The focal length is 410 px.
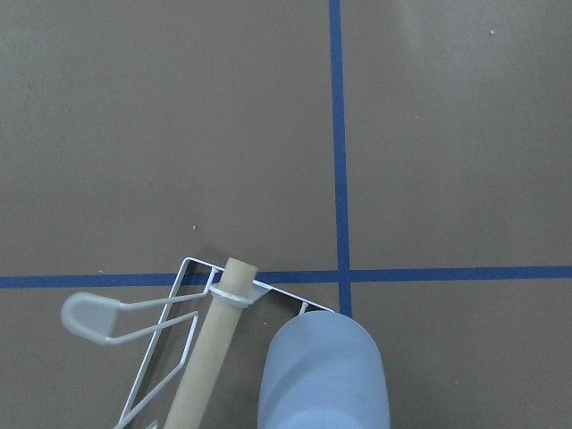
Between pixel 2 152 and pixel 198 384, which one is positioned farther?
pixel 2 152

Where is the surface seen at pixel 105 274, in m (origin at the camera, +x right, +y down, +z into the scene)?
(-0.154, 0.050, 0.352)

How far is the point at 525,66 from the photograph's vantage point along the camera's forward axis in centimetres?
36.5

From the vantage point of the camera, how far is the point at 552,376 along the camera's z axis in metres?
0.331

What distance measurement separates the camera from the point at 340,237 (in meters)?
0.351

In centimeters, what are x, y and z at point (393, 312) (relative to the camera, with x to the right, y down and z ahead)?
(8.9, 7.9, 34.1)

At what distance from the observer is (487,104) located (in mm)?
362

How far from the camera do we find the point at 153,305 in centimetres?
34.3

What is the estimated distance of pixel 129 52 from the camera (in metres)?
0.379

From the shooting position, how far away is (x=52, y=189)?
0.364 m

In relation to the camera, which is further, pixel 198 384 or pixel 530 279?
pixel 530 279

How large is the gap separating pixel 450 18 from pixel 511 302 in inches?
10.00

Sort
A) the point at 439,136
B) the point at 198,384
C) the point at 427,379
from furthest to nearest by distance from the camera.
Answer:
the point at 439,136 > the point at 427,379 > the point at 198,384

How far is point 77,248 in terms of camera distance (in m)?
0.357

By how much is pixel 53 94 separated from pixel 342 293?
0.314m

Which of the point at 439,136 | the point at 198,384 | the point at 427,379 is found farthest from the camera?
the point at 439,136

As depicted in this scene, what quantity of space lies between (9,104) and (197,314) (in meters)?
0.259

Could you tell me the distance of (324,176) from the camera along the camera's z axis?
0.358m

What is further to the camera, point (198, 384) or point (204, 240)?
point (204, 240)

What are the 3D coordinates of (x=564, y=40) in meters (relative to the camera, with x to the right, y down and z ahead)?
(0.248, -0.157, 0.367)

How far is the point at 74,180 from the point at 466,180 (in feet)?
1.117

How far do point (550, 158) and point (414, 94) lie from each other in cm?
12.8

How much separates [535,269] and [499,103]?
14.5 centimetres
